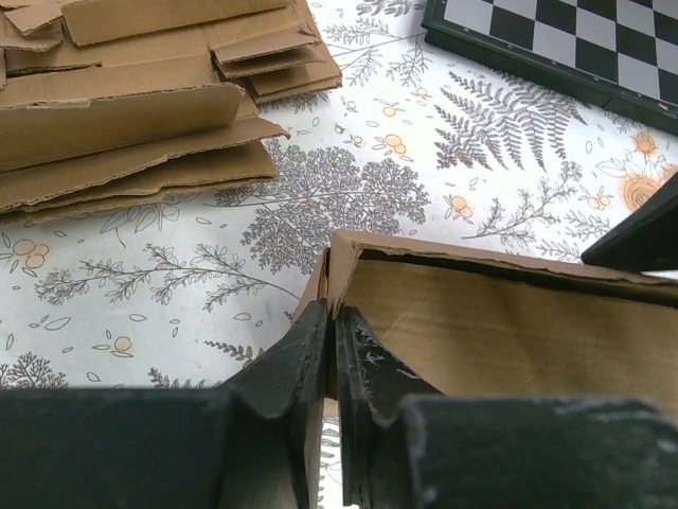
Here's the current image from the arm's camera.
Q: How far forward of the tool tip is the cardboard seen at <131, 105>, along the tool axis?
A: about 80 mm
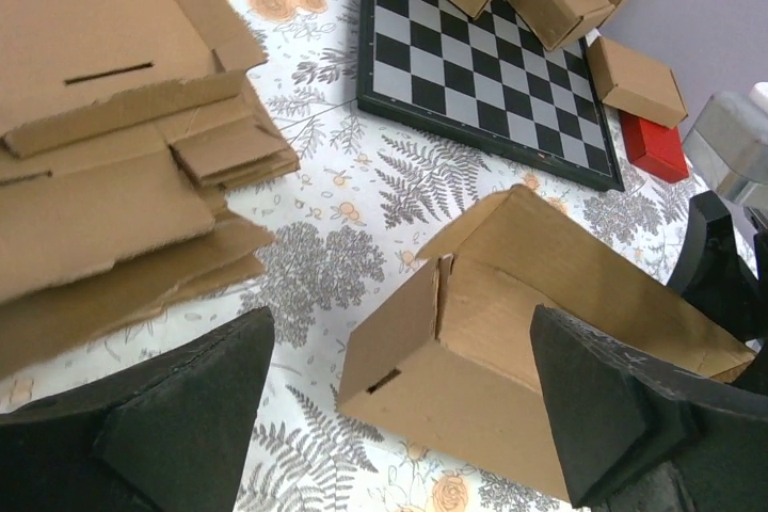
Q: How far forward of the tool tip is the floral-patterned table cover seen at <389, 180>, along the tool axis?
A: about 212 mm
